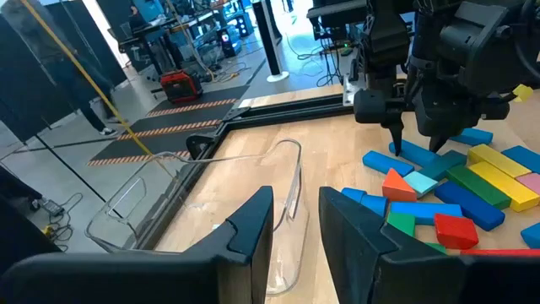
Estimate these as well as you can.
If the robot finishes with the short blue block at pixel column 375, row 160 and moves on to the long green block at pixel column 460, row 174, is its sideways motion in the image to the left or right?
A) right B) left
A) right
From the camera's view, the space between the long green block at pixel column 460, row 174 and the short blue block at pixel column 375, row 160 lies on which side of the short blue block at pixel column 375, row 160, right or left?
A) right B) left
A) right
